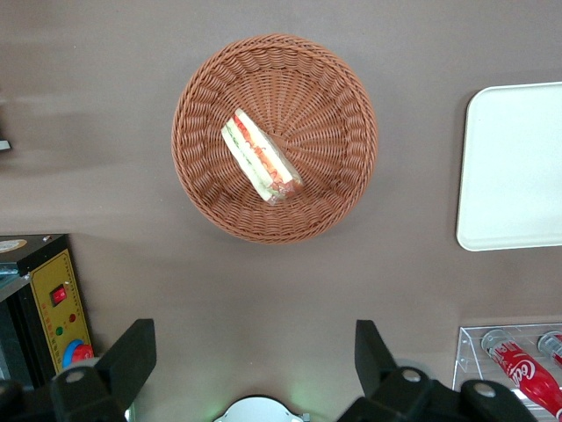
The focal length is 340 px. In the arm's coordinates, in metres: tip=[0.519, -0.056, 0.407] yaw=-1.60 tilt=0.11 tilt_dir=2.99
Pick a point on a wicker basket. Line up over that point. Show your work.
Wicker basket: pixel (299, 92)
Spot straight below the gripper: (275, 198)
Offset right in the picture ~ 0.034 m
Offset up in the picture ~ 0.134 m
Picture right, in the arm's axes = (cos(yaw), sin(yaw)) = (cos(-1.60), sin(-1.60)) = (-0.029, -1.000)
Picture up, in the arm's axes = (-sin(yaw), cos(yaw)) = (1.000, -0.029)
Move = offset right * picture right + offset up * picture up = 0.034 * (-0.029, -1.000) + 0.134 * (1.000, -0.029) = (0.133, -0.038) m
Target = tip + move = (0.519, -0.056) + (0.133, -0.038) = (0.652, -0.094) m
Distance to move = sqrt(0.133**2 + (-0.038)**2) = 0.138 m
Already lined up (within 0.02 m)? 0.138 >= 0.02, so no
